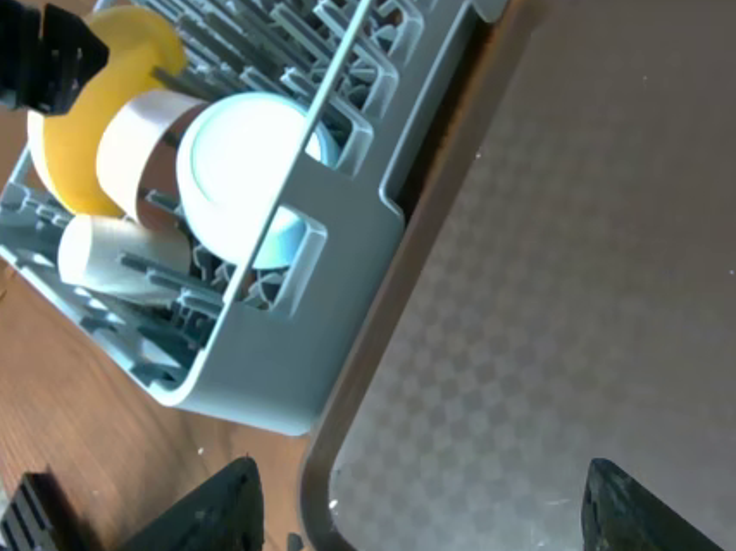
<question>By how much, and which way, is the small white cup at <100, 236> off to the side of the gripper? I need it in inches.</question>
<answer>10.0 inches left, roughly.</answer>
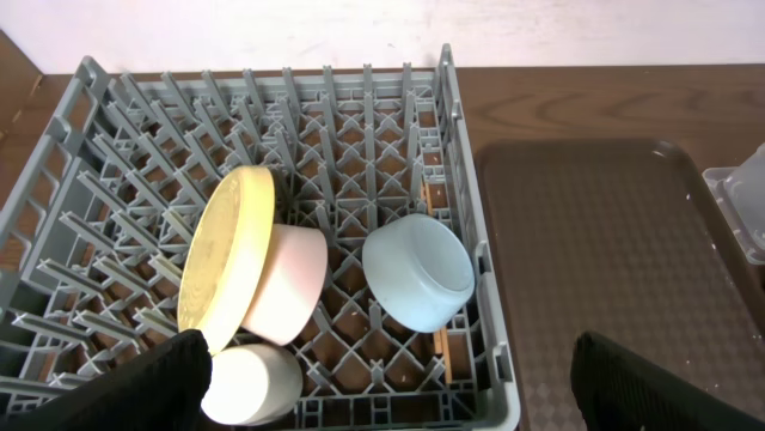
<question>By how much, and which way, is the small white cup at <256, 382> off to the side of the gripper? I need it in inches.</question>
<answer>4.0 inches left, roughly.</answer>
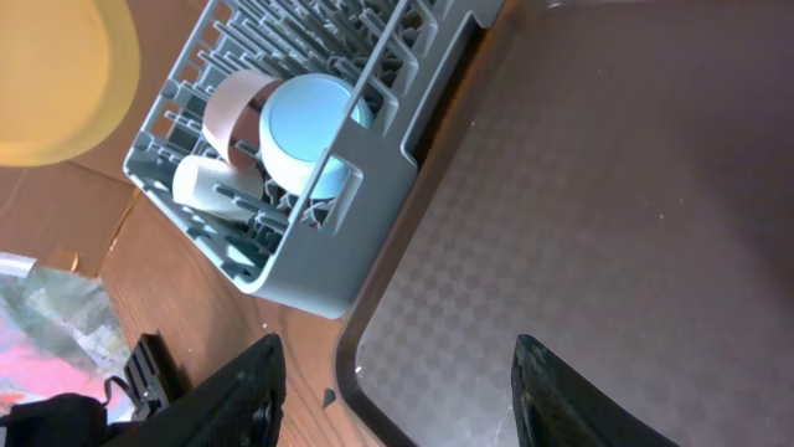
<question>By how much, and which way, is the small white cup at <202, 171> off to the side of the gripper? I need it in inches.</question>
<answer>8.6 inches left, roughly.</answer>
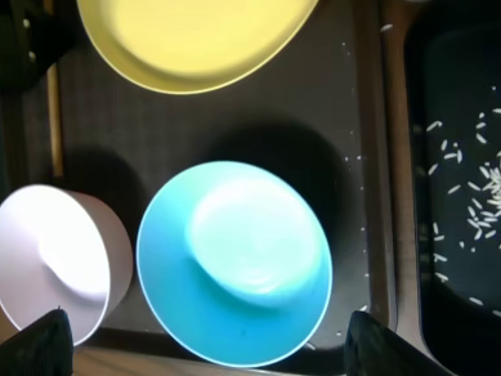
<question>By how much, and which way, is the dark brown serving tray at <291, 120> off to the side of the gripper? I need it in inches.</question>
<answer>2.1 inches right, roughly.</answer>
